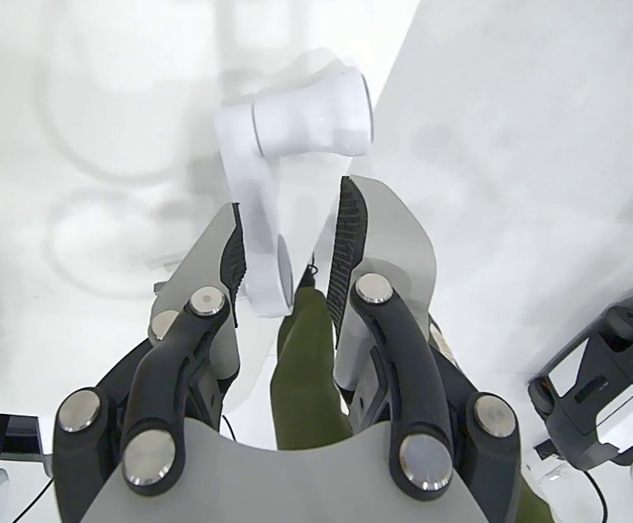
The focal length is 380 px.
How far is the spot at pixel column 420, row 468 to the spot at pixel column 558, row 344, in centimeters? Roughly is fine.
Close to 177 centimeters.

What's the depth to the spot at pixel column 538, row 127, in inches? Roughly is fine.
Approximately 35 inches.

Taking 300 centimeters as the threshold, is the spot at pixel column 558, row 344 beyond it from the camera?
no

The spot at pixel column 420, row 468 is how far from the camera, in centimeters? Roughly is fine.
Approximately 6 centimeters.

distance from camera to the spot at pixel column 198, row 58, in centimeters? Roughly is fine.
That's 13 centimeters.

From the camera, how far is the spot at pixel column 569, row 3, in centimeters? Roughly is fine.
It's roughly 70 centimeters from the lens.

